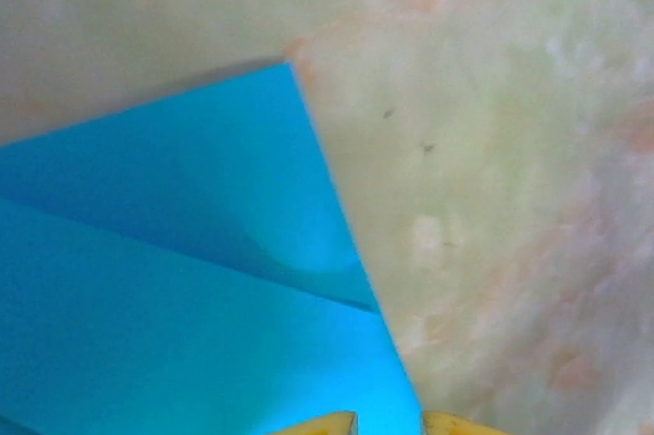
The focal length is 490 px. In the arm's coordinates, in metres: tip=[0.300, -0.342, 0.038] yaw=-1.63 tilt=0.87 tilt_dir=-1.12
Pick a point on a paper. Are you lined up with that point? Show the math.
Paper: at (173, 328)
Going straight down, the gripper lands at: (314, 371)
Gap right in the image ≈ -0.031 m
Gap up in the image ≈ 0.017 m
Image right, in the arm's axes = (cos(yaw), sin(yaw)) = (cos(-1.63), sin(-1.63)) = (-0.059, -0.998)
Image up, in the arm's axes = (-sin(yaw), cos(yaw)) = (0.998, -0.059)
Move = gap right · image right + gap up · image up = -0.031 · (-0.059, -0.998) + 0.017 · (0.998, -0.059) = (0.019, 0.030) m
Goal = tip + move = (0.300, -0.342) + (0.019, 0.030) = (0.319, -0.312) m
Distance to move = √(0.019² + 0.030²) = 0.036 m
Lined up (within 0.02 m)? 0.036 ≥ 0.02, so no
